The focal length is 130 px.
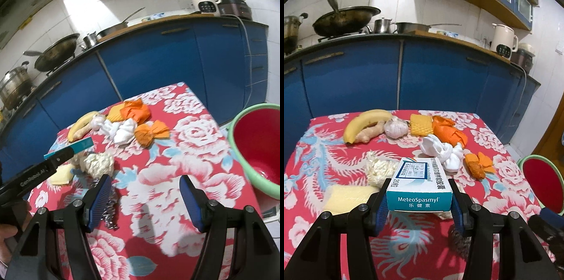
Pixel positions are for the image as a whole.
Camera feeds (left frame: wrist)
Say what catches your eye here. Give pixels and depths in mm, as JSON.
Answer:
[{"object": "steel scourer", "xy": [110, 207], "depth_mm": 178}]

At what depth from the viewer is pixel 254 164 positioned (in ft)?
1.07

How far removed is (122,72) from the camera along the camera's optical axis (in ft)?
1.78

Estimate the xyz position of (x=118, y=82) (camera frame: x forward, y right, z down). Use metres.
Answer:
(0.570, -0.099, -0.265)

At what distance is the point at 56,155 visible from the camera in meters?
0.16

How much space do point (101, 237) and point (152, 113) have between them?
297 millimetres

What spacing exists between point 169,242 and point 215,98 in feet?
2.71

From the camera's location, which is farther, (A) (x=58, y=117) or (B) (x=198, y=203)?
(A) (x=58, y=117)

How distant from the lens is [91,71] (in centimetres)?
50.9

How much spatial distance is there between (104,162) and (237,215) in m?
0.20

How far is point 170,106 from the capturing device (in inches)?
12.93

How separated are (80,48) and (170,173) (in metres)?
1.08

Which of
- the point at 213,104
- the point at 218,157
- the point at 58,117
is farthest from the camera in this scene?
the point at 213,104

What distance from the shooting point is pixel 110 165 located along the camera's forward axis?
21.8 cm

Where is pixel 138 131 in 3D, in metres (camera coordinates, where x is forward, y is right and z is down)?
(0.258, -0.003, -0.017)

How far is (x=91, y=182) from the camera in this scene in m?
0.24

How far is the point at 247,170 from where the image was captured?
0.492 feet

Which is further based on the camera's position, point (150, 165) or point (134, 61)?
point (134, 61)
